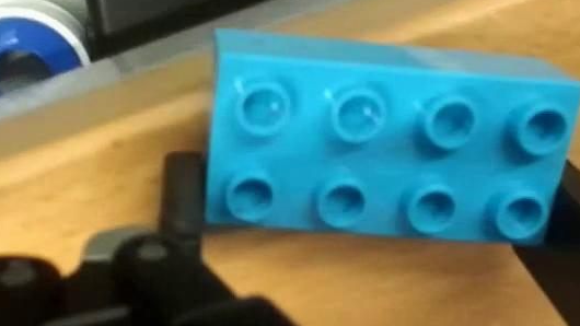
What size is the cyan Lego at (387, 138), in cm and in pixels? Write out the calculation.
Physical size ≈ 6.2 cm
Edges: (210, 127), (567, 150)
Size in pixels = sqrt((567 - 210)^2 + (150 - 127)^2) = 358 px
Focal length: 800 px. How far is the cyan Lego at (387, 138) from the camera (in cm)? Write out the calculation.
Distance from the camera = focal length * physical size / size in pixels = 800 * 6.2 / 358 = 13.9 cm
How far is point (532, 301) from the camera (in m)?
0.176
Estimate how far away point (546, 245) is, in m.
0.153
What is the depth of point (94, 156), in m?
0.164
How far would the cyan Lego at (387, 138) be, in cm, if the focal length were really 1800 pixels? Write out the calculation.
Distance from the camera = focal length * physical size / size in pixels = 1800 * 6.2 / 358 = 31.2 cm
